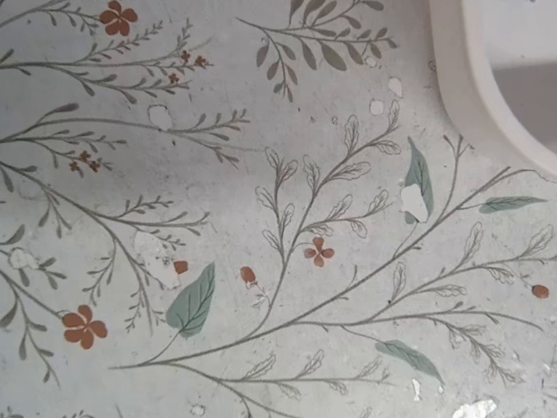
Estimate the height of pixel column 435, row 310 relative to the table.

0.0 centimetres.

